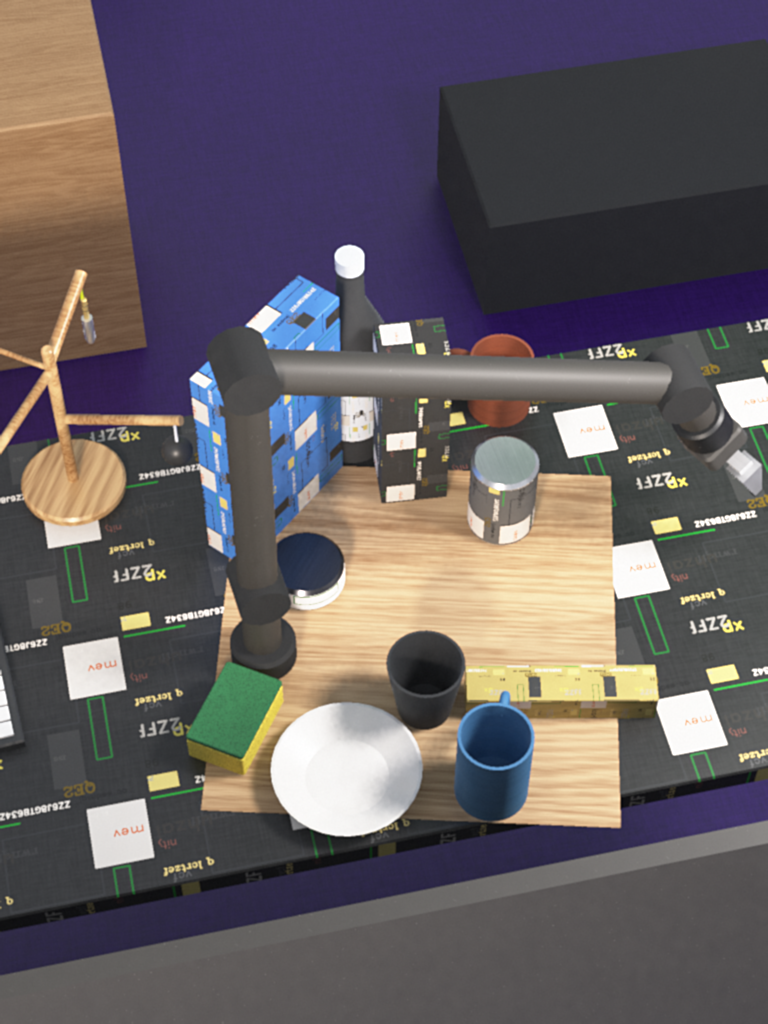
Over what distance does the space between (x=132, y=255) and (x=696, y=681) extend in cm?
157.9

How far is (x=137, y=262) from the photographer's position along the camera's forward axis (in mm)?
3650

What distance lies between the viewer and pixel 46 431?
11.190 ft

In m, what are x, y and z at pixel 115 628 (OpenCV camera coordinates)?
(-0.290, 0.126, 2.129)

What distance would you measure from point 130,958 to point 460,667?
1.821 feet

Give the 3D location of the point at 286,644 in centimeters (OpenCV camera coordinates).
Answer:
(-10.3, 14.0, 207.5)

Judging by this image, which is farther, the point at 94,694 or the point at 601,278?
the point at 601,278

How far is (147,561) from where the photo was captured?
2182 mm

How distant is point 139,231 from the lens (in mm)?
3697

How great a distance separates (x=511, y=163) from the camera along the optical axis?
348.1 cm

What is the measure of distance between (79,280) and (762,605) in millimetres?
816

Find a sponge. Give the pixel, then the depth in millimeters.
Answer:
(235, 718), 2016 millimeters

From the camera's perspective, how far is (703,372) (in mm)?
2347

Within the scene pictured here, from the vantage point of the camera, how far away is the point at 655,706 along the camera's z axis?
6.706ft

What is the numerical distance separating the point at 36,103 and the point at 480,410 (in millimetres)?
1165

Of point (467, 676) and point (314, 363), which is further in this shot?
point (467, 676)

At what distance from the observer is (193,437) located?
2.29 meters

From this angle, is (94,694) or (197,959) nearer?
(197,959)

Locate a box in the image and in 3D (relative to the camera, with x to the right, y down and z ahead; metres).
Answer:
(566,690), at (0.189, 0.185, 2.041)
